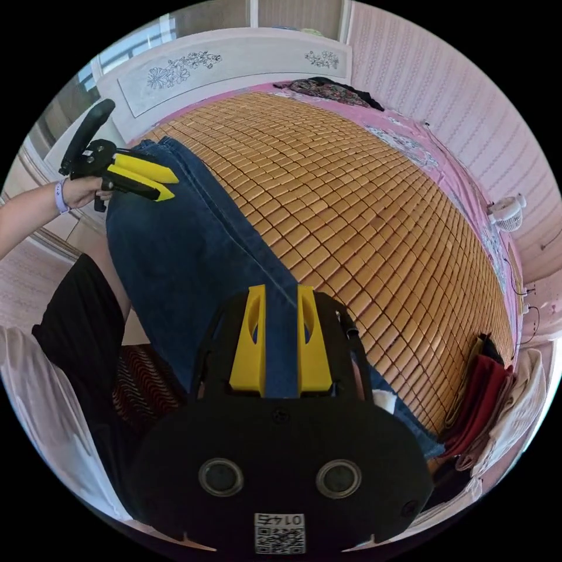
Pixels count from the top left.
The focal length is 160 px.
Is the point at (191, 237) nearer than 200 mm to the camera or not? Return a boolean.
False
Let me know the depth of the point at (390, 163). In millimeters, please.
356 mm.
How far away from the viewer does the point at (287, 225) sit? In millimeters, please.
278 mm.
